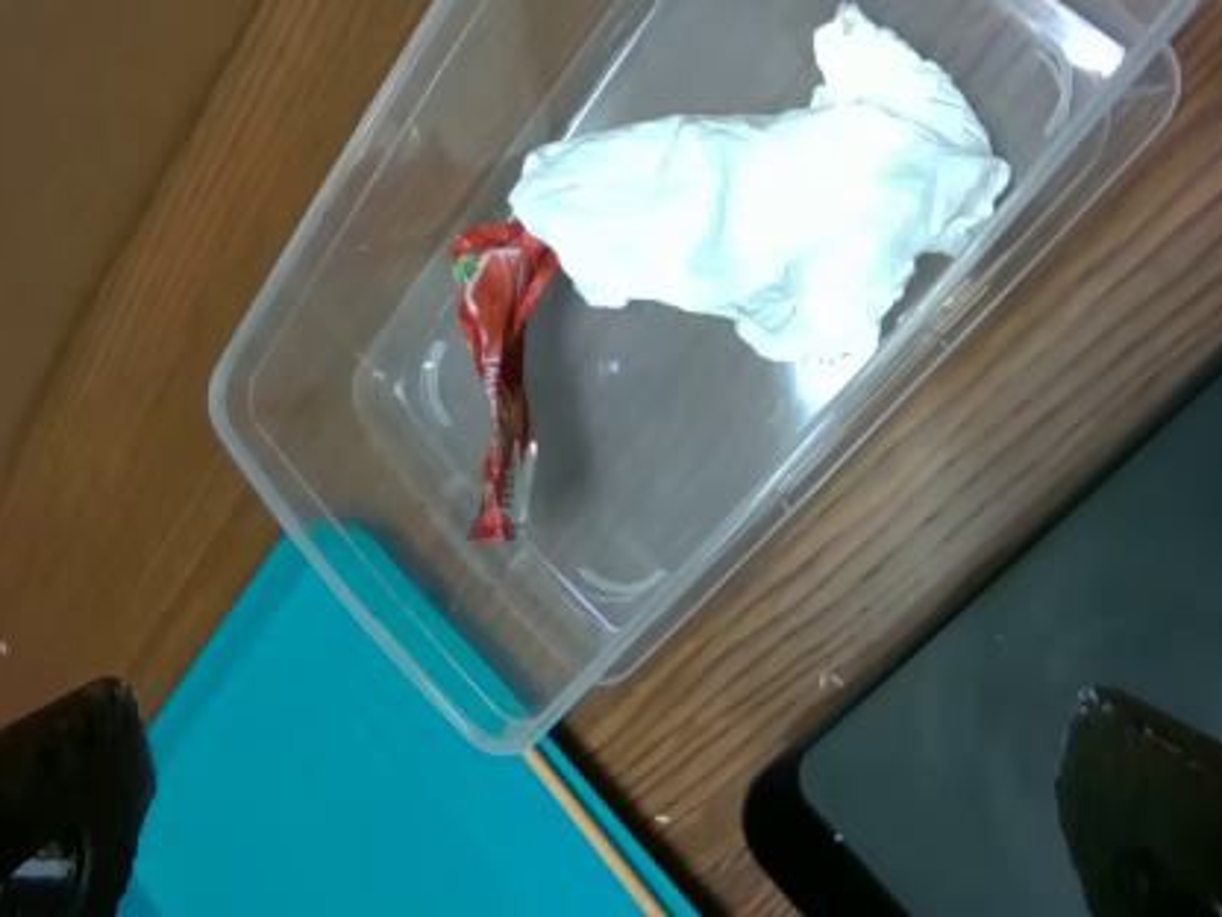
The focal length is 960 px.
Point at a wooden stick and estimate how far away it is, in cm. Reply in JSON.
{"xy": [618, 862], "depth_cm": 40.9}
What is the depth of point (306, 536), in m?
0.350
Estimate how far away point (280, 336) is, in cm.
36.4
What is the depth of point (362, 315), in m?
0.432
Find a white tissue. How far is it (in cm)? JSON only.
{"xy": [756, 221], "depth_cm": 33.9}
